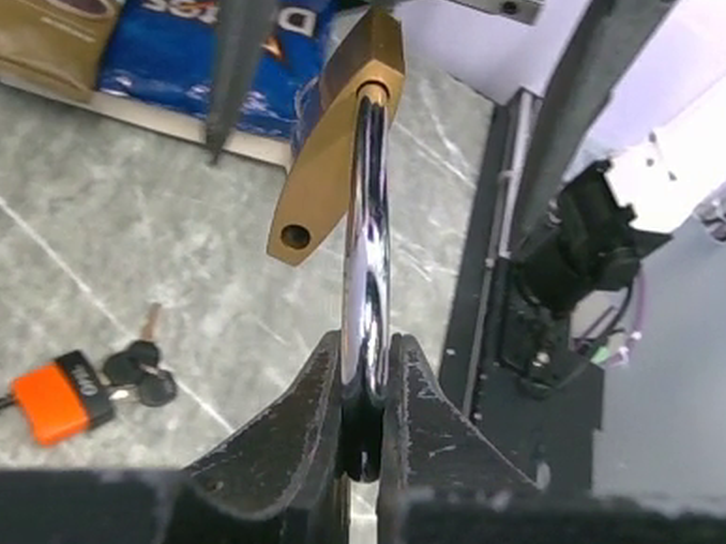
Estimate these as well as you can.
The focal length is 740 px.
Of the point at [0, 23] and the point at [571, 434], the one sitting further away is the point at [571, 434].
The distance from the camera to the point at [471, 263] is 66.2 cm.
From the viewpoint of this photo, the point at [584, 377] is 64.5 cm away.
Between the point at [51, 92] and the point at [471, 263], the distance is 36.6 cm.
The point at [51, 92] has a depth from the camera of 53.2 cm.
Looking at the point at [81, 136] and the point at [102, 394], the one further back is the point at [81, 136].
